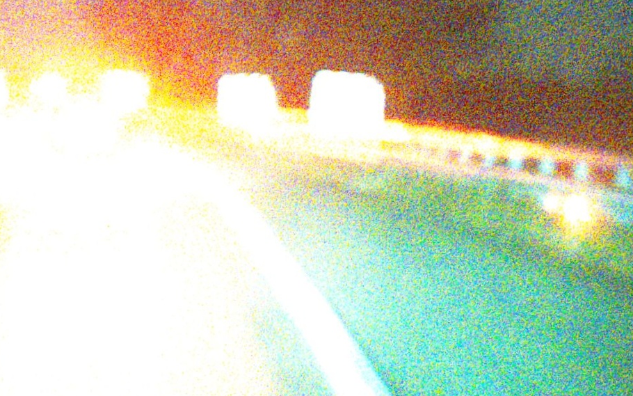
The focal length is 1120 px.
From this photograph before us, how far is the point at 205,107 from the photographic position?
4021 centimetres

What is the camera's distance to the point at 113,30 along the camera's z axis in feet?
178

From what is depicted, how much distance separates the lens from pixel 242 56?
132 feet

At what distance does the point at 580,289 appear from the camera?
10.5 metres

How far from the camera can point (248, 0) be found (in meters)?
40.0

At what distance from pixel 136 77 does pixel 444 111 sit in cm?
2674

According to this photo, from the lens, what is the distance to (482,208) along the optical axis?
56.5 ft

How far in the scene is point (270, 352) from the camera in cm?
744

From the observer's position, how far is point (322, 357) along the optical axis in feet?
24.3

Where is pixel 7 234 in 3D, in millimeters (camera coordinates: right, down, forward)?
(-3449, 401, 12408)

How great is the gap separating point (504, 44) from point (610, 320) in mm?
30943

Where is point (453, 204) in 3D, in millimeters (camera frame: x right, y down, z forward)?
(2191, 94, 18384)

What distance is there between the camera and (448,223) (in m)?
15.5

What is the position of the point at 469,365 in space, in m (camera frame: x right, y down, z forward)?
(0.97, 1.02, 7.32)

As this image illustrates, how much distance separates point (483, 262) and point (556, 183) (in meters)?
4.22

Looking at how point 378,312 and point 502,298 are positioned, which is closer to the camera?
point 378,312

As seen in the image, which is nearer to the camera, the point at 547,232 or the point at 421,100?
the point at 547,232

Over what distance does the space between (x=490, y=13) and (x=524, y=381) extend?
3294 centimetres

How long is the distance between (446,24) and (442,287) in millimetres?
27754

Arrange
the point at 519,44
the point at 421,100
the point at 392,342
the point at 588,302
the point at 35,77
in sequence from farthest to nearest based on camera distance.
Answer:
the point at 35,77, the point at 519,44, the point at 421,100, the point at 588,302, the point at 392,342

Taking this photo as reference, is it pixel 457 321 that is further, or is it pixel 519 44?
pixel 519 44

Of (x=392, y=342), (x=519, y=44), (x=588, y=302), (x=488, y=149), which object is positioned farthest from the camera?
(x=519, y=44)

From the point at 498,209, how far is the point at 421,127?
14483mm
